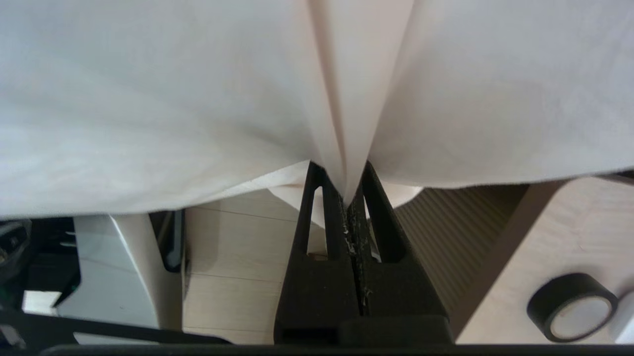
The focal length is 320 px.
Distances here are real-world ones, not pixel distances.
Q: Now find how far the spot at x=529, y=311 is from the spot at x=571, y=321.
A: 2.7cm.
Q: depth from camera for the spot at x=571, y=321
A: 24.0cm.
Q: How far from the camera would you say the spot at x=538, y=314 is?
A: 24.7cm.
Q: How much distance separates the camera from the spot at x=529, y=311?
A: 25.6cm.
